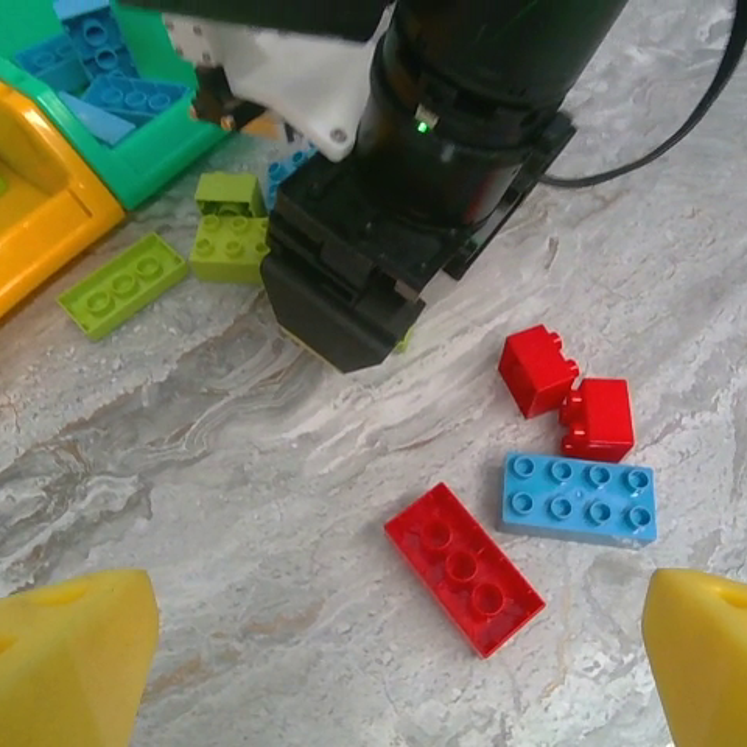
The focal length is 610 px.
The flat red brick seen at x=464, y=568 measures 0.032 metres across.
The blue brick seen at x=578, y=498 is roughly 0.034 metres across.
The span of the flat red brick seen at x=464, y=568 along its longest direction is 0.064 metres.
